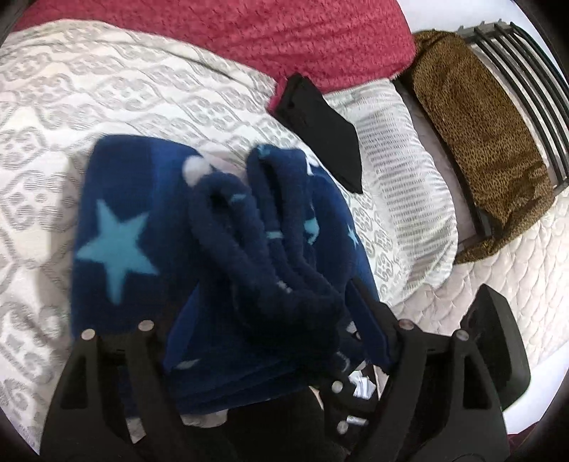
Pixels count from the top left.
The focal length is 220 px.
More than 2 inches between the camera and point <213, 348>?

yes

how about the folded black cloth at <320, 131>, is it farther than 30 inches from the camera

no

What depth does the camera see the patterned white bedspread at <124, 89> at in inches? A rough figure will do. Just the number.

8

